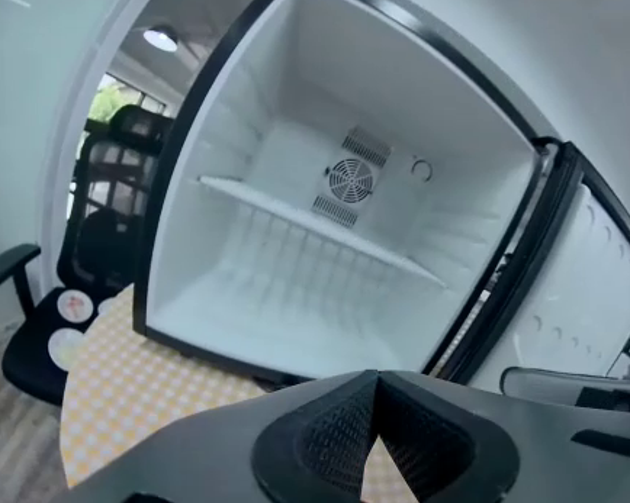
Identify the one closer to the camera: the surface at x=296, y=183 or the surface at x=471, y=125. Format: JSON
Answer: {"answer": "surface at x=471, y=125"}
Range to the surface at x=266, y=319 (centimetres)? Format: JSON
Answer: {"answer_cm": 34.0}
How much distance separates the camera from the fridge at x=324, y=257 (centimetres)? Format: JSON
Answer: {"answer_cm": 44.2}
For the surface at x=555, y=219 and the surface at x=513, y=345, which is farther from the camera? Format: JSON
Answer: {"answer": "surface at x=513, y=345"}
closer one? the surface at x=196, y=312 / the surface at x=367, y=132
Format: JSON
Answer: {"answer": "surface at x=196, y=312"}
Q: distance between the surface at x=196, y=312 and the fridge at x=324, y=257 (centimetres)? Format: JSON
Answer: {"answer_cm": 24.7}
